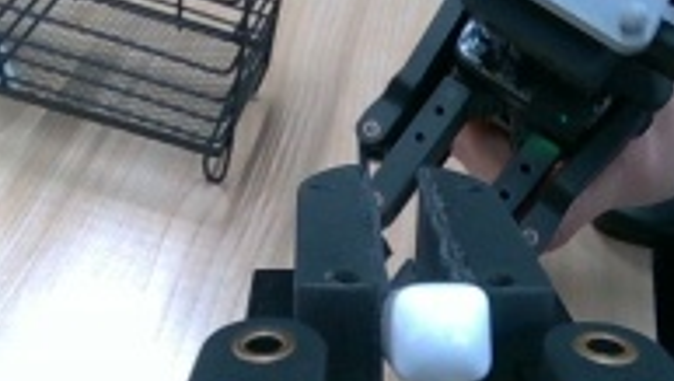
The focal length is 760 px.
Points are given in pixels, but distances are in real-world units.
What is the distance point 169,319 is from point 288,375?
0.260m

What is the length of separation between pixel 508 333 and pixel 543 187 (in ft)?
0.496

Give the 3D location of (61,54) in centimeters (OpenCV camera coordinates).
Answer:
(-14.2, -7.0, 39.8)

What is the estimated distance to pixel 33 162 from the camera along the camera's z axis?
1.181 ft

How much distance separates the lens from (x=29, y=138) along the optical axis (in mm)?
369

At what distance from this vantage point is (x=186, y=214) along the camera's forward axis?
0.356 metres

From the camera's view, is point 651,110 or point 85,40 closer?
point 651,110

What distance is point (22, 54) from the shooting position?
399 mm

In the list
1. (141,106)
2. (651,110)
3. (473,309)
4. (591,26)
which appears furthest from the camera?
(141,106)

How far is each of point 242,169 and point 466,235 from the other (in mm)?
290

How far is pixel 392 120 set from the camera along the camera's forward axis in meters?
0.233

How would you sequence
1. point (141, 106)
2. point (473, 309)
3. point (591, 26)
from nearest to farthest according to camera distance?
1. point (473, 309)
2. point (591, 26)
3. point (141, 106)

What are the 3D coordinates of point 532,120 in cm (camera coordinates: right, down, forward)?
(5.9, -2.1, 22.8)

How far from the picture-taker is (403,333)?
83mm

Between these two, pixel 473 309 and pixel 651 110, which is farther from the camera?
pixel 651 110

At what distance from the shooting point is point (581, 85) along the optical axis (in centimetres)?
21.6

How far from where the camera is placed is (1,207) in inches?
13.39

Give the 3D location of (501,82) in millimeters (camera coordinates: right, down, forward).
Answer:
(49, -32, 230)

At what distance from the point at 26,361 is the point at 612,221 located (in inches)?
11.18

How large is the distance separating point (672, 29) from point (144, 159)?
24.6 cm

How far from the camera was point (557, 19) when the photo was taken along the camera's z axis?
213mm

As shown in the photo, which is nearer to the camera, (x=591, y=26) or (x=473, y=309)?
(x=473, y=309)

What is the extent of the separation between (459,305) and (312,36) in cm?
38.5
